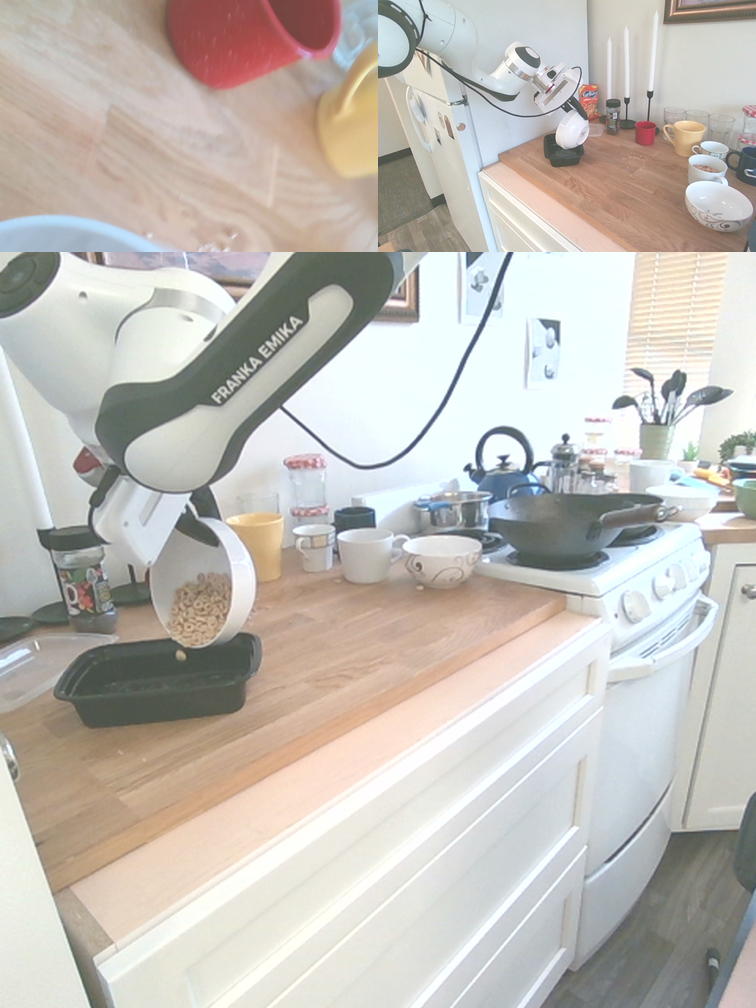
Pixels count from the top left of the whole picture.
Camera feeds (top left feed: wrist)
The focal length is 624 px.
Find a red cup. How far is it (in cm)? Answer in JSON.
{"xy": [257, 9], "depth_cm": 34.0}
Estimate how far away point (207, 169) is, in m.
0.403
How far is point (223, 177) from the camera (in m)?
0.412
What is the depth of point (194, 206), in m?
0.388
